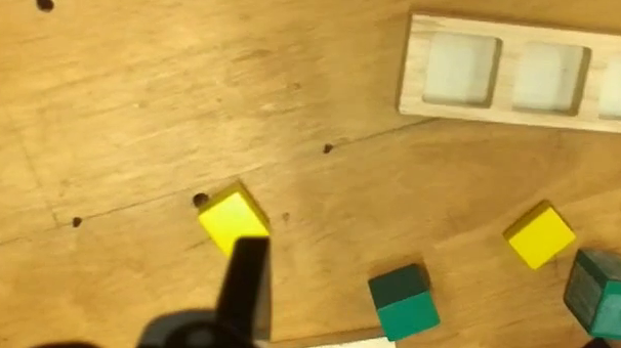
In a mirrored copy of this image, which would be further right, the green block near (401,288) or the yellow block near (233,219)? -> the yellow block
If you sort the yellow block near (233,219) and the green block near (401,288) by negative x ascending, which is at index 0, the green block near (401,288) or the yellow block near (233,219)? -> the green block
